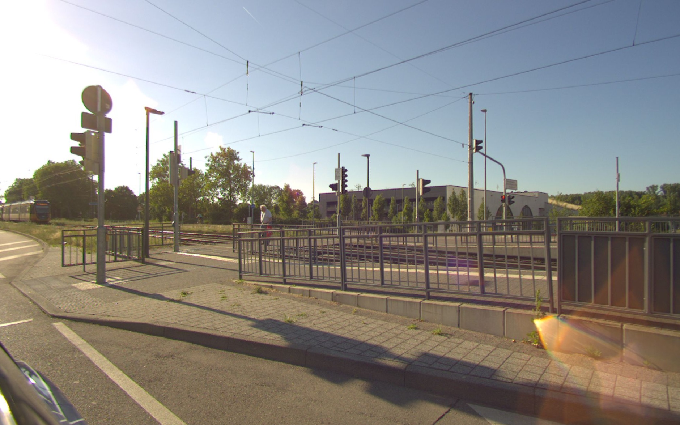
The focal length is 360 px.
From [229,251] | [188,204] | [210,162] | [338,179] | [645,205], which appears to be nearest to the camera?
[229,251]

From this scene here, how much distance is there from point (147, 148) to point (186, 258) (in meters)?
3.60

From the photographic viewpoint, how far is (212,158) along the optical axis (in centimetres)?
5195

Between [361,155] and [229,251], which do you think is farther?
[361,155]

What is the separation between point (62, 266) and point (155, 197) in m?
63.8

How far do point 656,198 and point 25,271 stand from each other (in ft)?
128

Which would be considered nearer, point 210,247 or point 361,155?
point 210,247

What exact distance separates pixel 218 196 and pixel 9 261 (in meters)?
43.0

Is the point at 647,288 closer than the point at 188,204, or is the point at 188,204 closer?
the point at 647,288

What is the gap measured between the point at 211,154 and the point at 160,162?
2127 cm

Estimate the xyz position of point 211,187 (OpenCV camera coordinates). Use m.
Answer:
(-19.06, -3.64, 52.92)

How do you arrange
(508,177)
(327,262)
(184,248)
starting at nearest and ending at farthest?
1. (327,262)
2. (184,248)
3. (508,177)

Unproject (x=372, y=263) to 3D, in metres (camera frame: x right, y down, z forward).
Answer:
(0.85, 1.32, 9.67)

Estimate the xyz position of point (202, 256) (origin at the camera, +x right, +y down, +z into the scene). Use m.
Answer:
(-4.27, 1.34, 11.12)

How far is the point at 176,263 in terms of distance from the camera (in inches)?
394

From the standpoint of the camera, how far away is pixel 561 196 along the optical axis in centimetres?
4647

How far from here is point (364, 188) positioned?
64.1 ft

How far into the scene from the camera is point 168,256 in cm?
1142

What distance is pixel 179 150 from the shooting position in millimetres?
12659

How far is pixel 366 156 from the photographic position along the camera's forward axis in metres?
19.6

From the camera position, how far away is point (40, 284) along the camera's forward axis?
7434 millimetres

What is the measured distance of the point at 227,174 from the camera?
2061 inches

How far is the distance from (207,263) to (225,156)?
4600cm
